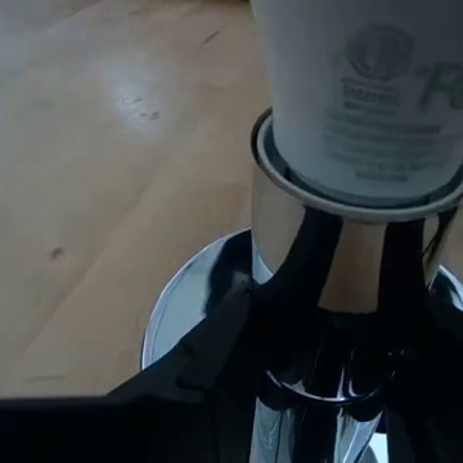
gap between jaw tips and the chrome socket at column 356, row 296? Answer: 1.2in
